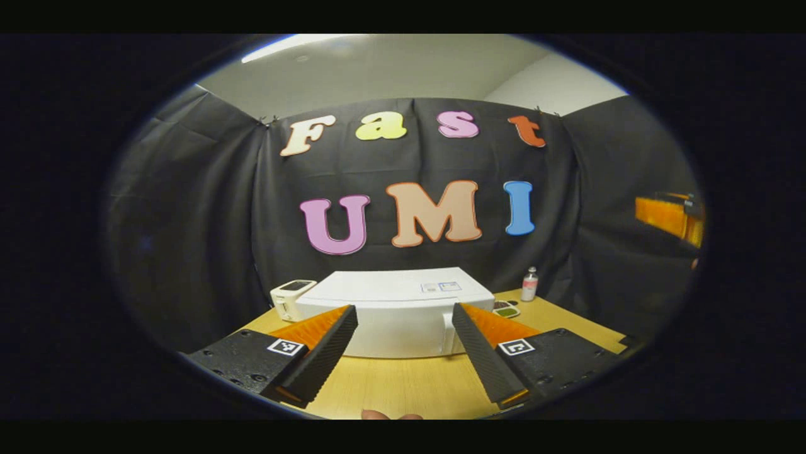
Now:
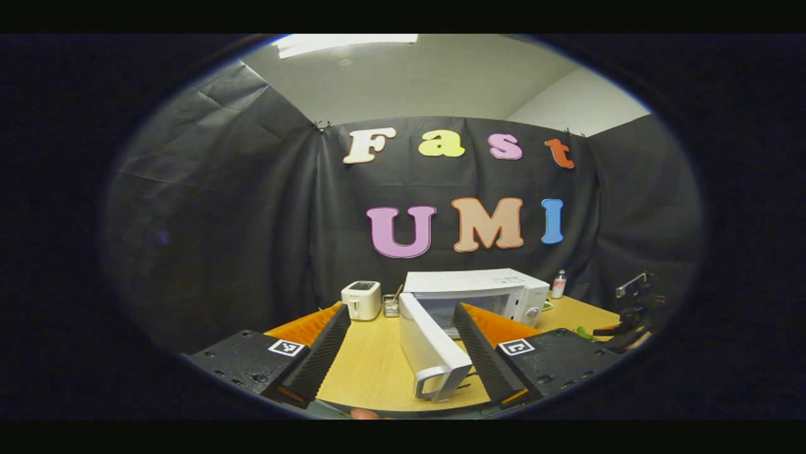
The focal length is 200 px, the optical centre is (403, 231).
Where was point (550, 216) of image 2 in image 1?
[516, 202]
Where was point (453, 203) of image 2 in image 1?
[388, 190]
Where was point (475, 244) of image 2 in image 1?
[418, 238]
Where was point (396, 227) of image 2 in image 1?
[329, 221]
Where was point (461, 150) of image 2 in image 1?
[402, 131]
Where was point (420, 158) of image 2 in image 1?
[356, 143]
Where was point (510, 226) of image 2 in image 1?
[463, 215]
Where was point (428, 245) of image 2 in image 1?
[364, 240]
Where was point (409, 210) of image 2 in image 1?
[341, 201]
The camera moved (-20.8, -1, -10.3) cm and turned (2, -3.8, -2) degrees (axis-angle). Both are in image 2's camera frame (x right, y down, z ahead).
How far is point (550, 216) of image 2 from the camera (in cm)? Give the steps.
Match in image 1: (516, 202)
Lens distortion: too large to triangulate
Depth by eye ~ 78.0 cm
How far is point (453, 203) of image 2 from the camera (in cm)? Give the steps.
Match in image 1: (388, 190)
Lens distortion: small
Without the rotation = (388, 190) rotated by (-2, 3.8, 2) degrees = (403, 197)
Shift in x = 403 - 453 = -50 px
Pixels from centre = 403 - 403 = 0 px
Depth = (focal length * move right - pixels from centre * move ahead) / shift = (200 * (-20.8) - 0 * (-10.3)) / (-50) = (-4160 - 0) / (-50) = -4160 / (-50) = 83.2 cm
